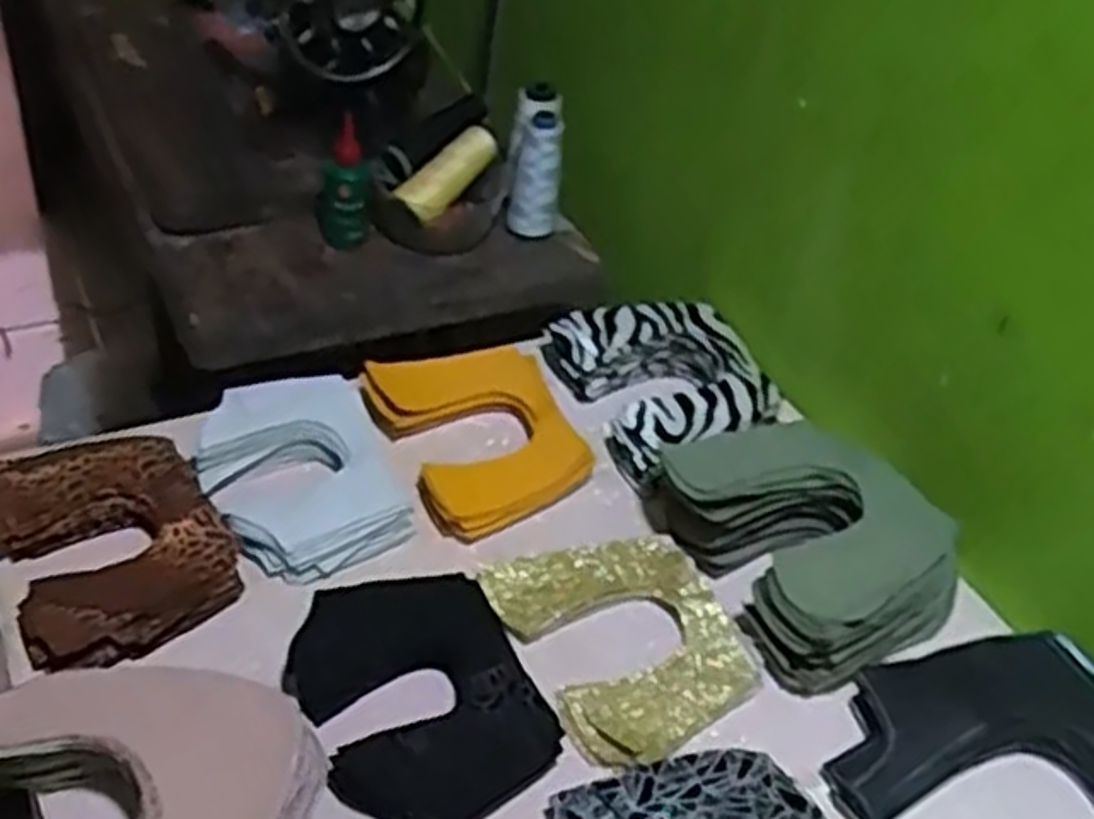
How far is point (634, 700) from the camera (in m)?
0.704
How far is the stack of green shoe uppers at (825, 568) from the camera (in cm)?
74.8
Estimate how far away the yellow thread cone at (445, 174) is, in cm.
103.6
